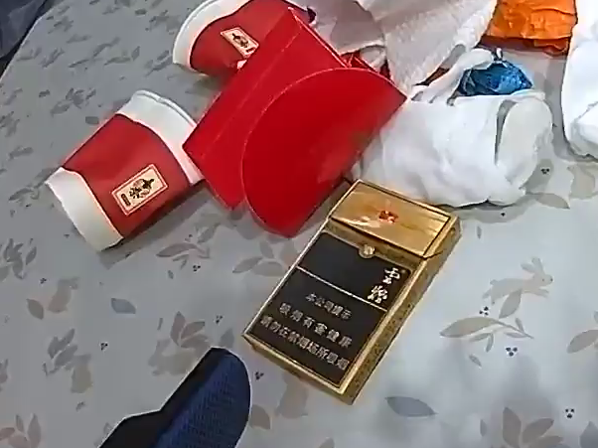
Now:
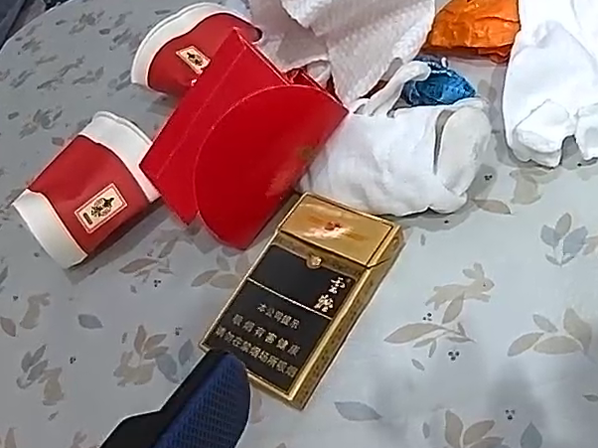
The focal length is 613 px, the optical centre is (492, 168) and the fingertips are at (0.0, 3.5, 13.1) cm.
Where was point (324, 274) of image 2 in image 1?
[378, 264]
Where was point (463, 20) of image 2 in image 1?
[519, 11]
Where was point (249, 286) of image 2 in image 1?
[298, 274]
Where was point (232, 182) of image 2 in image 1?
[282, 166]
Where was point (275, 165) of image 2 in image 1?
[327, 150]
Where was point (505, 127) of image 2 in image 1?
[563, 120]
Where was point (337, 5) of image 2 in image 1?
out of view
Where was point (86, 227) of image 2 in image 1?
[124, 209]
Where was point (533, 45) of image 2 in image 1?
[592, 39]
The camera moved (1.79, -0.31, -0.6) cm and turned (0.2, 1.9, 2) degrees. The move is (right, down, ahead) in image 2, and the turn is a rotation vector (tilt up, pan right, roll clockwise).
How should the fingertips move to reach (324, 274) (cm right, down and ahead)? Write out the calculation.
Match in image 1: (378, 264)
Lens distortion: too large to triangulate
Estimated depth ~ 25.8 cm
Right of the camera ~ -7.3 cm
Down from the camera ~ 4.6 cm
From the fingertips = (right, down, depth) - fingertips = (-7.3, 4.6, 25.8) - (0.0, 3.5, 13.1) = (-7.3, 1.1, 12.7) cm
Would closing now pinch that exact spot? no
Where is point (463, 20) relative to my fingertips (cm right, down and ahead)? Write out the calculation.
Match in image 1: (519, 11)
Lens distortion: small
Without the rotation = (519, 11) rotated by (-0.2, -1.9, -2) degrees = (493, 13)
Shift in x = 493 - 463 = 30 px
Pixels from centre = 493 - 492 = 1 px
Depth = (focal length * move right - pixels from centre * move ahead) / shift = (613 * 1.79 - 1 * (-0.6)) / 30 = (1097.27 - (-0.6)) / 30 = 1097.87 / 30 = 36.6 cm
Right of the camera ~ -1.8 cm
Down from the camera ~ -9.1 cm
From the fingertips = (right, down, depth) - fingertips = (-1.8, -9.1, 36.6) - (0.0, 3.5, 13.1) = (-1.8, -12.6, 23.5) cm
Would closing now pinch that exact spot? no
